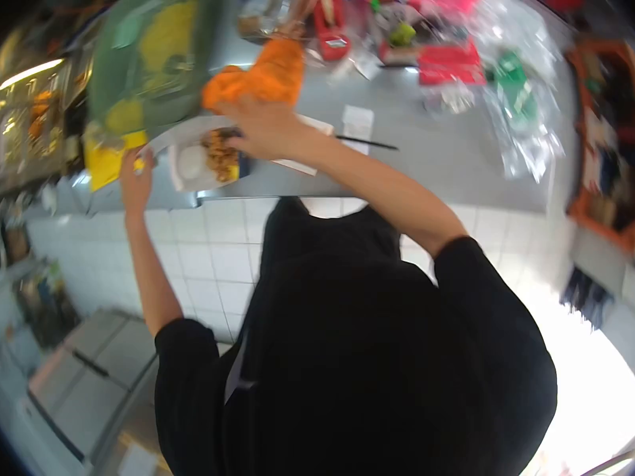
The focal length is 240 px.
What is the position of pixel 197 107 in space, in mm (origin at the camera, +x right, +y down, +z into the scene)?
(-272, -296, 443)

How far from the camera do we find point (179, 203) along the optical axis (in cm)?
157.4

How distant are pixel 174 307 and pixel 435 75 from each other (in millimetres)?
711

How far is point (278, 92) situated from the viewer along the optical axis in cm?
44.2

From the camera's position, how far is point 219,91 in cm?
41.3

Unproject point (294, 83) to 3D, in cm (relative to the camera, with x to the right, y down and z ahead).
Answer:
(-5.2, -33.7, 45.0)

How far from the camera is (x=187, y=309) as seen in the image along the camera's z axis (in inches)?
68.50

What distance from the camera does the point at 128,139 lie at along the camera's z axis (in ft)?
1.675

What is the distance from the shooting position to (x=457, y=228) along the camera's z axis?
0.301 m

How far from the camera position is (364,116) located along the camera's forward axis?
1.507 ft

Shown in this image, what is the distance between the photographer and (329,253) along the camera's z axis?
52.9 centimetres

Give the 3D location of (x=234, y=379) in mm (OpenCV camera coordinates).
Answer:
(-90, 150, 217)

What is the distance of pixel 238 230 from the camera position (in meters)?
1.533
